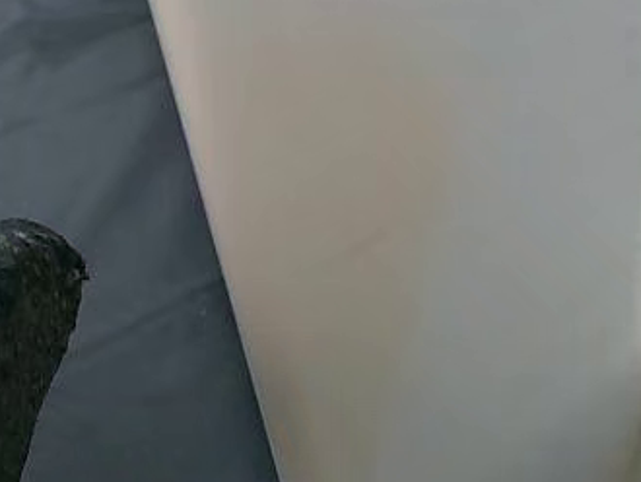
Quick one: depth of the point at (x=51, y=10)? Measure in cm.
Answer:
56.0 cm, roughly.
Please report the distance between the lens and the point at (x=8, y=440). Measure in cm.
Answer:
Looks like 7.8 cm.
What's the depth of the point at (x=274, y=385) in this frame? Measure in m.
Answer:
About 0.083 m.
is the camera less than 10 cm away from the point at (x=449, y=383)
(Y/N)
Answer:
Y
